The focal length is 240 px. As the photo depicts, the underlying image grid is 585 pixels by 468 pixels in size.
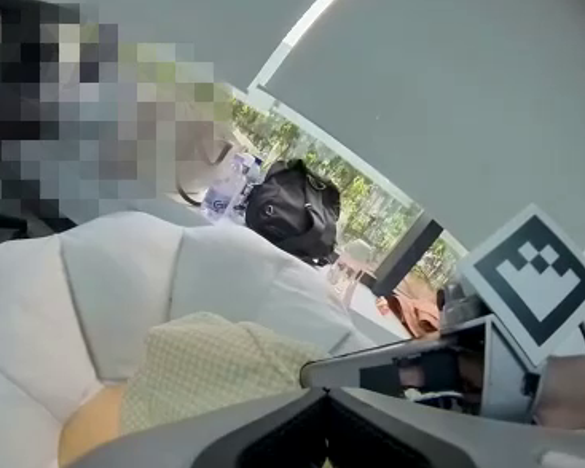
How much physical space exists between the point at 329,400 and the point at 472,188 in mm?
988

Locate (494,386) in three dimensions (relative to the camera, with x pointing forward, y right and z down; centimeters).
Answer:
(7.3, 9.2, 6.8)

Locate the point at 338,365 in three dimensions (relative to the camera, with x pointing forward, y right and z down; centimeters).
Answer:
(13.8, 2.9, 8.4)

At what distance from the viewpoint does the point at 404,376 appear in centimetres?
11.2

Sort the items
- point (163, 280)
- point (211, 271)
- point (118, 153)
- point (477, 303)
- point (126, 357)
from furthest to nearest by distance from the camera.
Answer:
1. point (118, 153)
2. point (211, 271)
3. point (163, 280)
4. point (126, 357)
5. point (477, 303)

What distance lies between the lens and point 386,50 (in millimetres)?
692

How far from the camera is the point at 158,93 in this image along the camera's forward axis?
608 millimetres

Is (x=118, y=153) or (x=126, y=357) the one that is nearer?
(x=126, y=357)

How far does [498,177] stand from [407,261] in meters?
0.508

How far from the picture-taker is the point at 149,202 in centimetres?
67.0

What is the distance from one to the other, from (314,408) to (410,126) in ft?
2.926

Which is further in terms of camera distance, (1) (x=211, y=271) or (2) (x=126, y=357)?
(1) (x=211, y=271)

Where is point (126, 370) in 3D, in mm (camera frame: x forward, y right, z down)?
(357, -310, 235)

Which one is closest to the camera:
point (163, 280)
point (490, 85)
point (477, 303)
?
point (477, 303)

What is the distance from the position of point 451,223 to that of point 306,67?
2.507 ft

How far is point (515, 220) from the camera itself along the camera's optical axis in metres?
0.100

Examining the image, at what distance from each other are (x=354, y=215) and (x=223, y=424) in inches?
49.38

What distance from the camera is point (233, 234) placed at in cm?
59.1

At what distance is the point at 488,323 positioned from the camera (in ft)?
0.281

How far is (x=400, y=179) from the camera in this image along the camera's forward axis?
794 mm

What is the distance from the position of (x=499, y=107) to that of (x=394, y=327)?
0.943 m

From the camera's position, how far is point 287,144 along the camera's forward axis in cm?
112.1

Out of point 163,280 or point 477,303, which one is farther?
point 163,280
